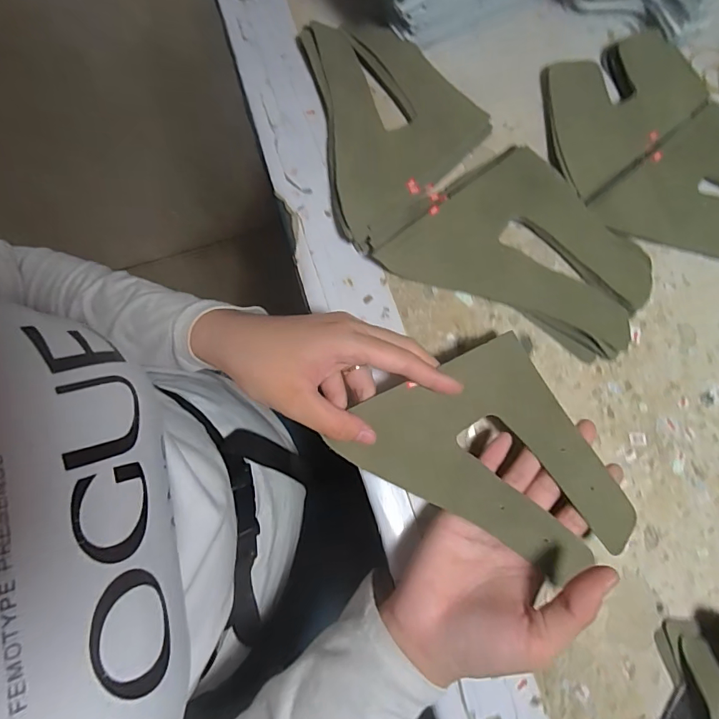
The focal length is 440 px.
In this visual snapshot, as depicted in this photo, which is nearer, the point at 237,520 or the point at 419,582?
the point at 419,582

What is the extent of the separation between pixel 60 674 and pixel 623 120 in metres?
0.456

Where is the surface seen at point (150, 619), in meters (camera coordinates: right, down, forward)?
(-0.087, 0.108, 0.199)

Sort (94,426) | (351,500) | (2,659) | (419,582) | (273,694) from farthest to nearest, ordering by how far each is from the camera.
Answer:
1. (351,500)
2. (273,694)
3. (419,582)
4. (94,426)
5. (2,659)

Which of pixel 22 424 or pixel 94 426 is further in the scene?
pixel 94 426

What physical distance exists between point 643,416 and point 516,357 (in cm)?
10.7

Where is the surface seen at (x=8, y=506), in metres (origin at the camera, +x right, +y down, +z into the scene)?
(-0.124, 0.051, 0.168)

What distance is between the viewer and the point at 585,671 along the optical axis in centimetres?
28.2

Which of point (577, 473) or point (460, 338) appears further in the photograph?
point (460, 338)

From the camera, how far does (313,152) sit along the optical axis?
33.8cm

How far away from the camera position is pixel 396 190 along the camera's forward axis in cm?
31.8

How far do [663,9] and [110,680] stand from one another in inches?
20.87

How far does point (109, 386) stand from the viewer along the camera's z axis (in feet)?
0.699

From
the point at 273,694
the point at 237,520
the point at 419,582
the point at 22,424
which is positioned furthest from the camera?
the point at 237,520

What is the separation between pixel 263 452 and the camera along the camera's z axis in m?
0.385

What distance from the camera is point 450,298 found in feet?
1.046

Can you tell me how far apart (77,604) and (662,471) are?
336 mm

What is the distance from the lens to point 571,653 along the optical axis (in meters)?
0.283

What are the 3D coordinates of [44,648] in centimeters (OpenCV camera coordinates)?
(-10.7, 9.7, 16.4)

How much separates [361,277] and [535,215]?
136mm

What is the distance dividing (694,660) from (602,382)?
0.562ft

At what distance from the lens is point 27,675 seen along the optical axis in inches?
6.22

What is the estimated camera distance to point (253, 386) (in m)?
0.249
